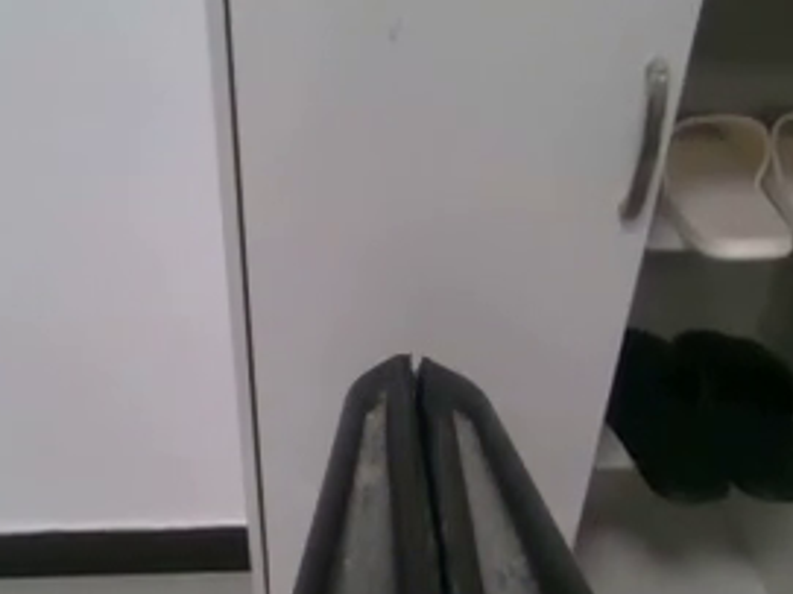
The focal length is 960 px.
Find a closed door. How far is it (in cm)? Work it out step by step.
Pixel: (446, 244)
Endpoints: (250, 301), (630, 296)
Apparent size = sqrt((630 - 250)^2 + (301 - 296)^2) = 380 px
Physical size ≈ 23.1 cm
Depth = focal length * physical size / apparent size = 960 * 23.1 / 380 = 58.4 cm
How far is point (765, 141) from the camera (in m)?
0.670
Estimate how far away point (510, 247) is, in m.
0.559
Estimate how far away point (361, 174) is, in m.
0.518
